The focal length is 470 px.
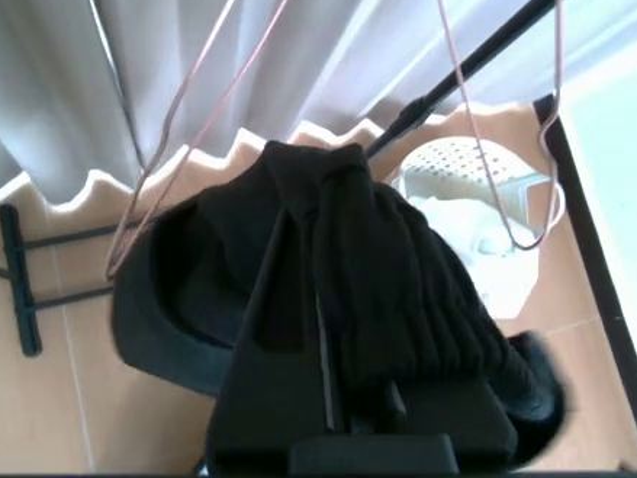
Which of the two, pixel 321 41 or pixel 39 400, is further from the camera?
pixel 39 400

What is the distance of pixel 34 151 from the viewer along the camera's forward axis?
0.975 m

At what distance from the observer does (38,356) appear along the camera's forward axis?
3.895 ft

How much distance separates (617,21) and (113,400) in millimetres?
1583

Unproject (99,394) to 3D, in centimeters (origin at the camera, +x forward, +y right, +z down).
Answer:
(120.9, -56.8, 40.2)

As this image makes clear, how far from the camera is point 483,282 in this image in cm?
118.0

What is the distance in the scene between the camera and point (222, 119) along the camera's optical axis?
1.169 meters

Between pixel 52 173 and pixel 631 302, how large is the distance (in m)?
1.768

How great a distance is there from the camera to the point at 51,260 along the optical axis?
4.056 feet

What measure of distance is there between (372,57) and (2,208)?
3.344 feet

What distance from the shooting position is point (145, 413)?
48.44 inches

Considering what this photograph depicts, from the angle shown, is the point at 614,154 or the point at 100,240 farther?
the point at 614,154

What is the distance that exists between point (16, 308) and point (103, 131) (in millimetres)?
534

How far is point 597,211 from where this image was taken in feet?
5.414

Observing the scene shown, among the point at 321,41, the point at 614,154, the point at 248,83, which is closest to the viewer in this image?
the point at 321,41

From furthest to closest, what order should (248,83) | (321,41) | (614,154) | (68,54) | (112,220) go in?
(614,154)
(112,220)
(248,83)
(321,41)
(68,54)

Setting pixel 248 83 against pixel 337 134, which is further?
pixel 337 134

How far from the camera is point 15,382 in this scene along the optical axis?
1.160 meters

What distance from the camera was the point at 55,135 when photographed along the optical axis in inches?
38.96

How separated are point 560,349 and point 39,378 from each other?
157.8cm

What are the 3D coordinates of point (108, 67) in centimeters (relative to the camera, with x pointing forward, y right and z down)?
(74.9, -34.2, -27.9)

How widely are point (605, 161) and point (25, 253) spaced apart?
1762 mm

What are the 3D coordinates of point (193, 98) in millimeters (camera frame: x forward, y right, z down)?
(1055, -283, -319)
